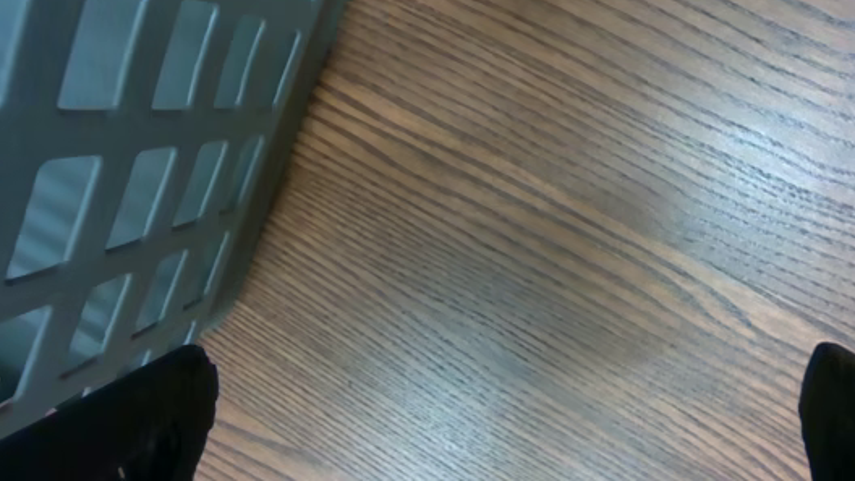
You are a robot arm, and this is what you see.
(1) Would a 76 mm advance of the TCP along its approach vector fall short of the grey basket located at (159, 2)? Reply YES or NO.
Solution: NO
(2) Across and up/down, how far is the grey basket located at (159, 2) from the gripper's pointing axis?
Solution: 7.8 cm to the left; 5.8 cm up
